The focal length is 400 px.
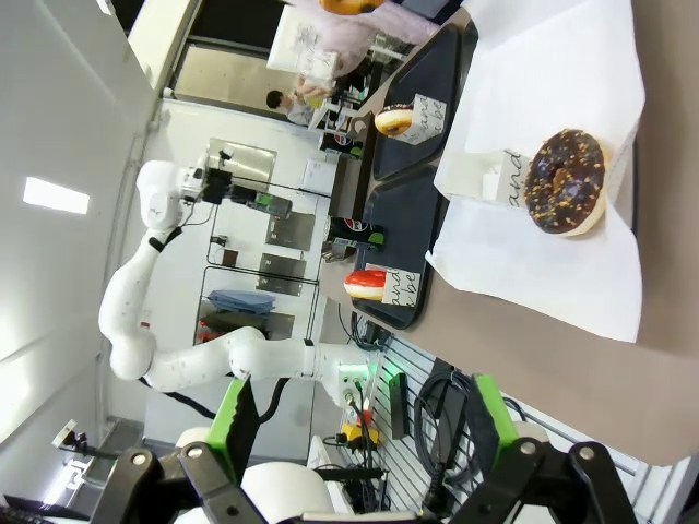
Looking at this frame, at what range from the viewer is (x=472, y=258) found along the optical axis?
1.255 ft

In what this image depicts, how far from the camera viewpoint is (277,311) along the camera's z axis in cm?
167.3

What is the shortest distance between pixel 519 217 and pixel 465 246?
7.0 centimetres

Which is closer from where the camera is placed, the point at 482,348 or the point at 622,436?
the point at 622,436

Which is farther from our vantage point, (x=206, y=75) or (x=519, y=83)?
(x=206, y=75)

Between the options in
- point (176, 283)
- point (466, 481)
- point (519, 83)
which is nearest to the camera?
point (519, 83)

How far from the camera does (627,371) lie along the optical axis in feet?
0.729

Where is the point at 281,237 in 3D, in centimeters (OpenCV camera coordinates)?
(-26.7, -15.8, 168.6)

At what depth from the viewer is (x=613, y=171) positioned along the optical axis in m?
0.227

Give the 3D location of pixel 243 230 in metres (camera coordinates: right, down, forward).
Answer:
(-0.430, -0.186, 1.659)

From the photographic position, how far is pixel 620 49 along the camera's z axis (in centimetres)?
22.3

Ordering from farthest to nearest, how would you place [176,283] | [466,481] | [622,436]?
[176,283] > [466,481] > [622,436]

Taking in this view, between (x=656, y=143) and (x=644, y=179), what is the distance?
0.030 metres

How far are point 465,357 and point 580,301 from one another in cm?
16.1

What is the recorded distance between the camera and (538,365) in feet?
0.999

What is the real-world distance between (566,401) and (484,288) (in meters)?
0.136

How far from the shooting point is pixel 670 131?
0.659ft

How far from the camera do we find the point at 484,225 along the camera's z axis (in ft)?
1.228

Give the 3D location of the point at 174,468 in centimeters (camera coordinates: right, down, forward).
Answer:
(-4.3, 4.9, 8.7)

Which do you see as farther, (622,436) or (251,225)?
(251,225)

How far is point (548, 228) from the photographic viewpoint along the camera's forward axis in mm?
274

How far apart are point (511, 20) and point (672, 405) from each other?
0.420 m

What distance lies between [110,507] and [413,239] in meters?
0.476
